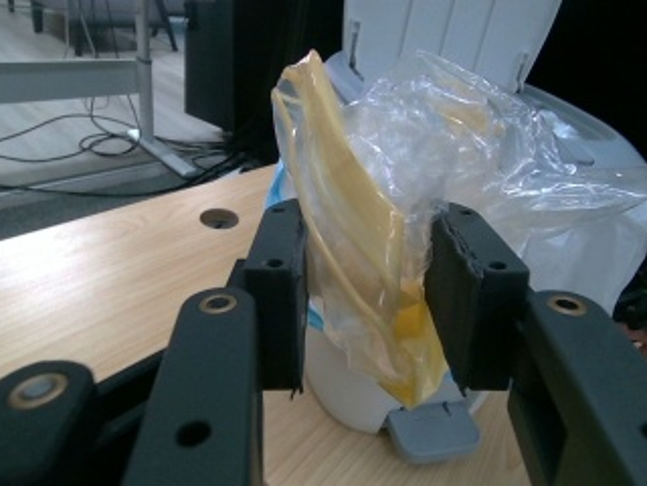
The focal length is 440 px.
* **nearest pick (the point at [241, 387], the crumpled plastic bag at [387, 233]):** point at [241, 387]
* **distance camera to the point at [178, 189] (inches):** 72
* **the point at [239, 195] depth from viewpoint (inches):** 25
* **the crumpled plastic bag at [387, 233] ↔ the point at [241, 387] distance (inches):** 2
* **depth to the point at [55, 86] (inches):** 67
